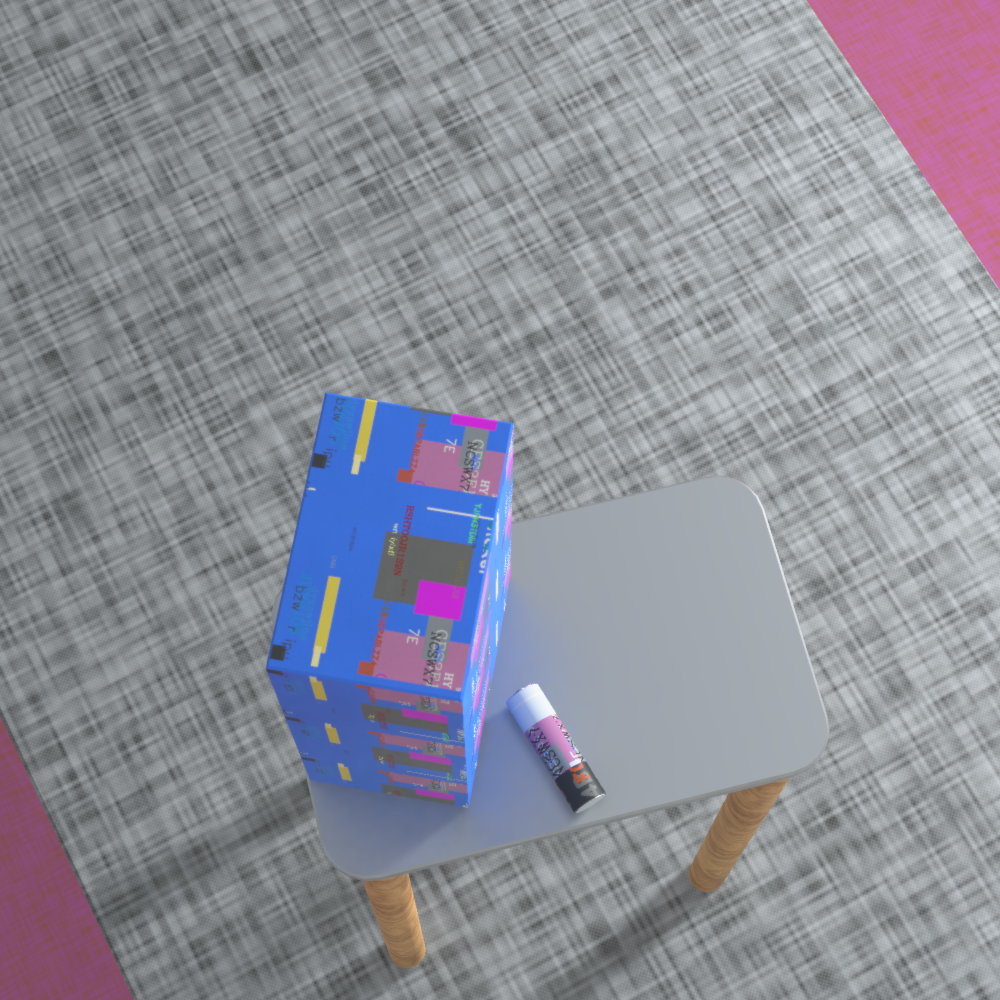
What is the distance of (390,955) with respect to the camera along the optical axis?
1089mm

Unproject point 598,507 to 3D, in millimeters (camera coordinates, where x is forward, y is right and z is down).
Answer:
(861, 39, 3)

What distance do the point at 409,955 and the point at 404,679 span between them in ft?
1.434

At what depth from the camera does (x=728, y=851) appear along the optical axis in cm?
100.6

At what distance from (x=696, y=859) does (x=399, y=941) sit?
6.47 inches

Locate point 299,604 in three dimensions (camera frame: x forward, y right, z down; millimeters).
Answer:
(669, -62, 32)

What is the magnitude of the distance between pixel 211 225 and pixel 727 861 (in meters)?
0.480

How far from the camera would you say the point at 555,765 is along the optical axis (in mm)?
814

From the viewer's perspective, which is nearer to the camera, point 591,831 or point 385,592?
point 385,592

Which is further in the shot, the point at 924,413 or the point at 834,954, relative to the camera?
the point at 924,413

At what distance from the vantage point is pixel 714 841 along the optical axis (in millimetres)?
1007

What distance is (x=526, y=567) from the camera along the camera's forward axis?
33.58 inches

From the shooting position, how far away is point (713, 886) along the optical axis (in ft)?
3.624

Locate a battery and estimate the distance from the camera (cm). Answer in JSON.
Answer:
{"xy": [555, 748], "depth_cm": 81.5}

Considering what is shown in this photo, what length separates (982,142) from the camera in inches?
83.67

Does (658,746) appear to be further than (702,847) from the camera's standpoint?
No

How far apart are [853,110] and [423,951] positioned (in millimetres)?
549

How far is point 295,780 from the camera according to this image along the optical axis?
1140mm
